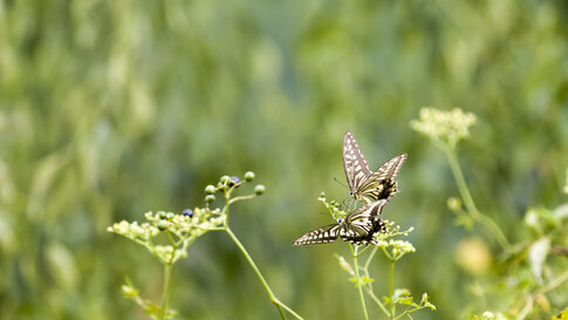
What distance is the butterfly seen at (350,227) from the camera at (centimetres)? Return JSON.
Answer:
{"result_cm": 86.5}
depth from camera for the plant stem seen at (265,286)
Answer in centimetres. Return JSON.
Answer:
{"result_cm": 87.2}
